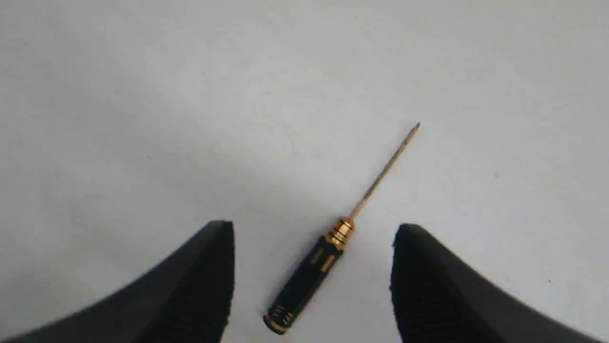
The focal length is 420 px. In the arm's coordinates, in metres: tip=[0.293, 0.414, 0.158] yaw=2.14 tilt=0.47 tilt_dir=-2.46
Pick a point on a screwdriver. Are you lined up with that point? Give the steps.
Screwdriver: pixel (329, 252)
Spot straight below the gripper: (321, 221)
Offset right in the image ~ 0.006 m
Offset up in the image ~ -0.020 m
Image right, in the arm's axes = (cos(yaw), sin(yaw)) = (cos(2.14), sin(2.14)) = (-0.539, 0.842)
Image up, in the arm's axes = (-sin(yaw), cos(yaw)) = (-0.842, -0.539)
Move = offset right * image right + offset up * image up = 0.006 * (-0.539, 0.842) + (-0.020) * (-0.842, -0.539) = (0.014, 0.016) m
Target = tip + move = (0.293, 0.414) + (0.014, 0.016) = (0.307, 0.430) m
Length of the move = sqrt(0.014**2 + 0.016**2) = 0.021 m
Lined up (within 0.02 m)? 0.021 >= 0.02, so no
